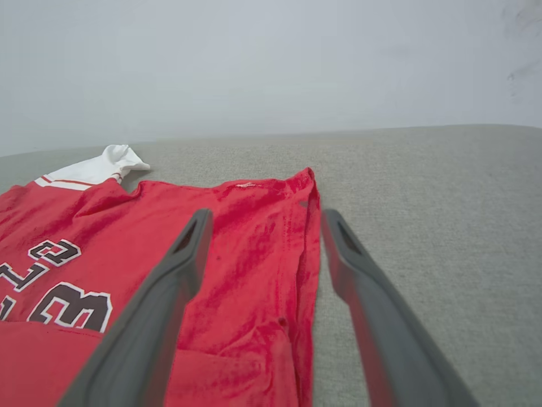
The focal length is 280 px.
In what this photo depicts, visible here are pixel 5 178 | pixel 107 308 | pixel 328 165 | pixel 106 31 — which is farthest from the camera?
pixel 106 31

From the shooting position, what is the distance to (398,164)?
0.315m

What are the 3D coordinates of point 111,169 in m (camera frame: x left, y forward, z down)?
(0.201, 0.343, -0.044)

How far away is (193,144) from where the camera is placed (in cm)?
43.3

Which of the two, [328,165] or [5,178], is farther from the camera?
[5,178]

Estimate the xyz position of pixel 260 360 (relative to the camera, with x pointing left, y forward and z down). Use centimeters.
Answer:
(0.6, 16.5, 9.4)

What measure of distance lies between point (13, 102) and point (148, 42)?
0.434m

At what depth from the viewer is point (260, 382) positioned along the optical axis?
0.507ft

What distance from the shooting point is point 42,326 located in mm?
194

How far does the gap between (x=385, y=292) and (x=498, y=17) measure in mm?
578

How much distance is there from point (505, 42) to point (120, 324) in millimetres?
638

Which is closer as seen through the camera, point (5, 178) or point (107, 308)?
point (107, 308)

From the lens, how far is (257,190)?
269 mm

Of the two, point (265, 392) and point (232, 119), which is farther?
point (232, 119)

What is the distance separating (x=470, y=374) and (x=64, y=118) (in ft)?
2.790

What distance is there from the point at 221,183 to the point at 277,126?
333 mm

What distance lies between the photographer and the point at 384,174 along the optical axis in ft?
0.992

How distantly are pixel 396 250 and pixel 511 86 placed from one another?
48.5 cm

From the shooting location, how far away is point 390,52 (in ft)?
1.564

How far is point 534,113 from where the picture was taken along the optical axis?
503 mm

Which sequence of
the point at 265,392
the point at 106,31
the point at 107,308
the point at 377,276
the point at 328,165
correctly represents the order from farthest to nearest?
the point at 106,31 → the point at 328,165 → the point at 107,308 → the point at 265,392 → the point at 377,276

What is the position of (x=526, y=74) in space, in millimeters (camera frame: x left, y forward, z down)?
(-443, 466, -224)

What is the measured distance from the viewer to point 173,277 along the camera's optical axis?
0.075m
